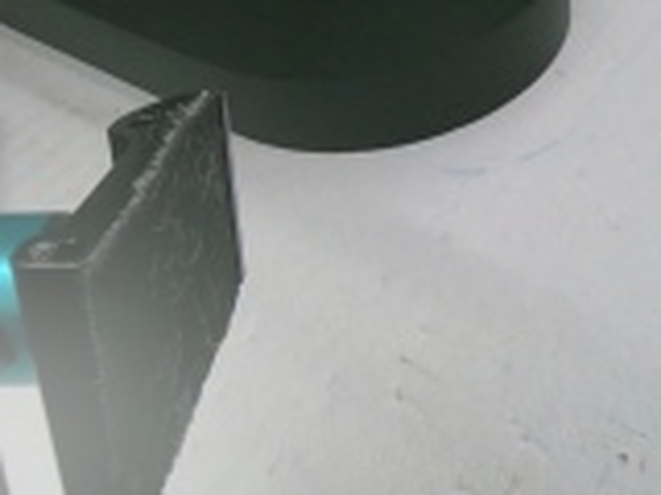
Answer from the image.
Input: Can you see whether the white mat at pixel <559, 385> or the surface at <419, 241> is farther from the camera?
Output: surface at <419, 241>
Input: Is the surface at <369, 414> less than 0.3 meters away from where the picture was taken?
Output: yes
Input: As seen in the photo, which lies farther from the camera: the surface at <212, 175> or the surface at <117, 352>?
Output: surface at <212, 175>
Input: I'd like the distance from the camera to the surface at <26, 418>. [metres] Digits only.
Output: 0.248
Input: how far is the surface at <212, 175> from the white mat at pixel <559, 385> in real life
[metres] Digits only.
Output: 0.138
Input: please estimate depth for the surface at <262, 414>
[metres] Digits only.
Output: 0.234
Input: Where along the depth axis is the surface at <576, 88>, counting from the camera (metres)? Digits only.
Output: 0.296
